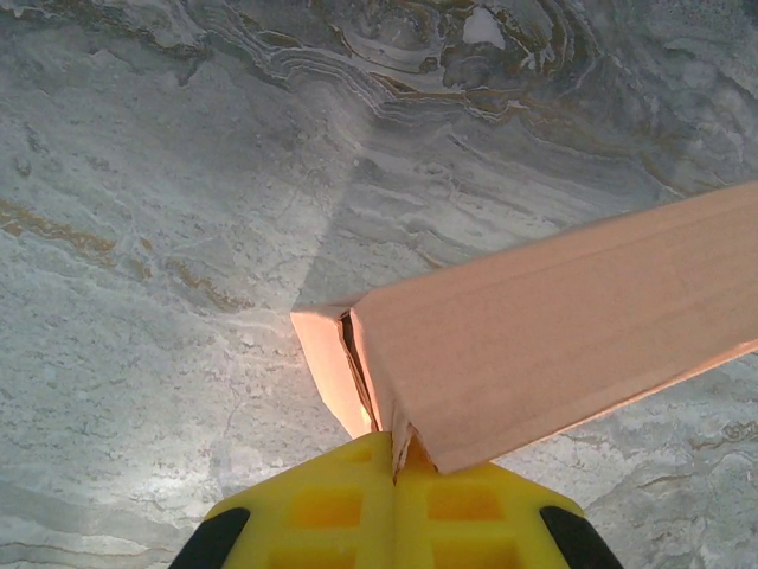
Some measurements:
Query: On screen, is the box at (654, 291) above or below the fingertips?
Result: above
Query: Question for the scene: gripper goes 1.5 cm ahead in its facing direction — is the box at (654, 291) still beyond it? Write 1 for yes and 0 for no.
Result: 1
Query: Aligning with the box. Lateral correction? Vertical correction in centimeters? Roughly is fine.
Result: 7 cm right, 2 cm up
